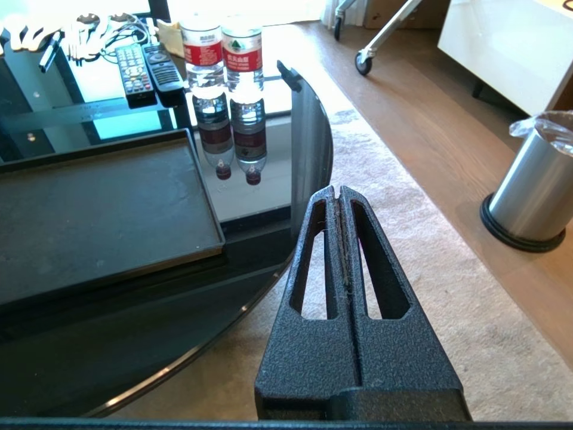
what is distance of the point at (x=71, y=101) to the camera
Measure in m.
Answer: 0.695 m.
Distance from camera: which is greater, the point at (x=123, y=307) or the tray at pixel (x=58, y=220)?
Answer: The tray at pixel (x=58, y=220), by depth.
Am I right that the point at (x=230, y=141) is closer to the camera than the point at (x=428, y=203), or not?
Answer: Yes.
